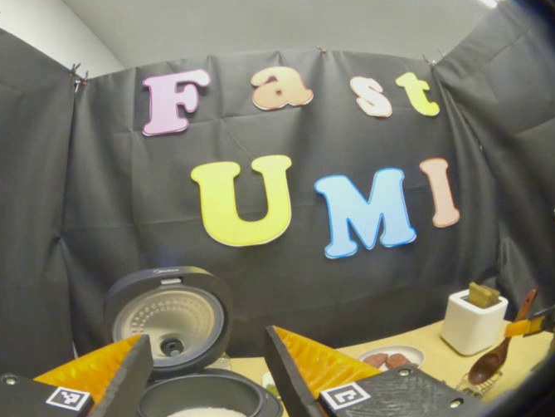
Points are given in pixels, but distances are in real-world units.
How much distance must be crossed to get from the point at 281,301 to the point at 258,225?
30.1 centimetres

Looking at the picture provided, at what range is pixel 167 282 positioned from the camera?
35.8 centimetres

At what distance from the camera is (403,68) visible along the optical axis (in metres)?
1.14

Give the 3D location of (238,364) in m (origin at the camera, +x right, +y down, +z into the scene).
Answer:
(-0.084, 0.547, 0.688)

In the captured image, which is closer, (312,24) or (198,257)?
(198,257)

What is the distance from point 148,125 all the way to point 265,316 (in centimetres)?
92.2

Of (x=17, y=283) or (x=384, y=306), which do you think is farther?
(x=384, y=306)

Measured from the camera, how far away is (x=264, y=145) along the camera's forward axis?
37.07 inches

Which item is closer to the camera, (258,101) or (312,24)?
(258,101)

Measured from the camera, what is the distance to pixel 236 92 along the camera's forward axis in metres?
0.99

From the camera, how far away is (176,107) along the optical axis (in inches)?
36.96

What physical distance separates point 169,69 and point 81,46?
1.72m

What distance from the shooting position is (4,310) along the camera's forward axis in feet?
1.30

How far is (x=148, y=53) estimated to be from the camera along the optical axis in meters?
2.38

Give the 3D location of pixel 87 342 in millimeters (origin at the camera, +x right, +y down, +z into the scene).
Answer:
(-666, 601, 688)

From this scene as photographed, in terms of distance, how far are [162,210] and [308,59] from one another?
102.2cm

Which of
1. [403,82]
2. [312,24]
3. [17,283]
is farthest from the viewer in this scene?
[312,24]

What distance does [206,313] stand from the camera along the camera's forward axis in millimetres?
421

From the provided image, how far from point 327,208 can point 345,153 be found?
0.824 feet

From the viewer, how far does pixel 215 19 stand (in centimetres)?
199.3

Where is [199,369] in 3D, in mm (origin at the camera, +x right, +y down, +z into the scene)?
(-126, 358, 413)

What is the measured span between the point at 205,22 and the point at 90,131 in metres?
2.15

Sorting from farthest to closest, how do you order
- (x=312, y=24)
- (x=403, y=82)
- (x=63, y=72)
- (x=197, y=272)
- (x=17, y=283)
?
(x=312, y=24) > (x=403, y=82) > (x=63, y=72) > (x=17, y=283) > (x=197, y=272)
